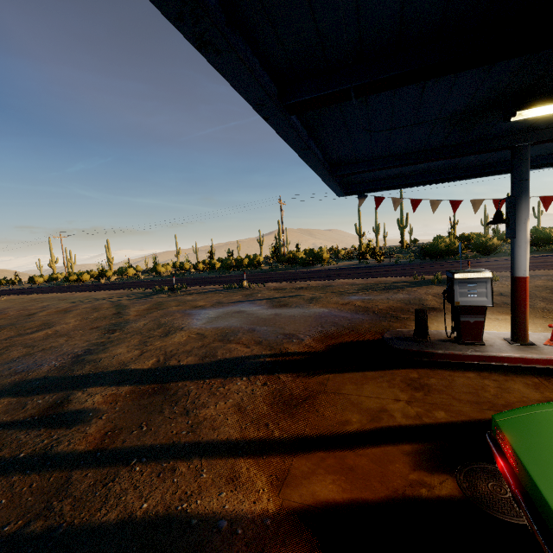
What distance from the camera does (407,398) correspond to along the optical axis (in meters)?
4.36

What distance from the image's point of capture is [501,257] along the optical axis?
73.3 ft

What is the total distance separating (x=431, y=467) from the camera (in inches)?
119

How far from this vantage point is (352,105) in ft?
12.0

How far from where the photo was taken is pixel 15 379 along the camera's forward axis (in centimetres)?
652

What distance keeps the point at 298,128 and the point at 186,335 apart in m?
7.21

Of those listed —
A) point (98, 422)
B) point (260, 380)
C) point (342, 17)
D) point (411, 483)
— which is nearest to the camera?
point (342, 17)

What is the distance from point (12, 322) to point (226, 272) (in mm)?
20029

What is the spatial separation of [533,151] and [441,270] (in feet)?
38.4

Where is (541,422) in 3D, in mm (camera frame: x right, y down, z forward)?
(2099, 1154, 2191)

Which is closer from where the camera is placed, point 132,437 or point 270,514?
point 270,514

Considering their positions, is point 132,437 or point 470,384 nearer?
point 132,437

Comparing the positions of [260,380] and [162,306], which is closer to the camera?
[260,380]

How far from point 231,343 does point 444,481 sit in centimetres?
574

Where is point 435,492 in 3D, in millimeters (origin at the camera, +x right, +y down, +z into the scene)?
(1564, 2126, 2727)

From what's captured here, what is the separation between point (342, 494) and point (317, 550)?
58 cm

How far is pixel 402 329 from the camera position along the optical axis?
7.10m

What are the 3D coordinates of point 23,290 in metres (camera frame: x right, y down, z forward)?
(-34.39, 1.94, 37.62)

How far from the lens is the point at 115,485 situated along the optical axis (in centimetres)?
312

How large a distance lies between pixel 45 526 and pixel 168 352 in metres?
4.83

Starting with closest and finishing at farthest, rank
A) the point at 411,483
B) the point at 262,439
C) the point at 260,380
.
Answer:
1. the point at 411,483
2. the point at 262,439
3. the point at 260,380

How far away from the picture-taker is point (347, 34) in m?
2.41

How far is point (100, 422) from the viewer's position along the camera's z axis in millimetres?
4395
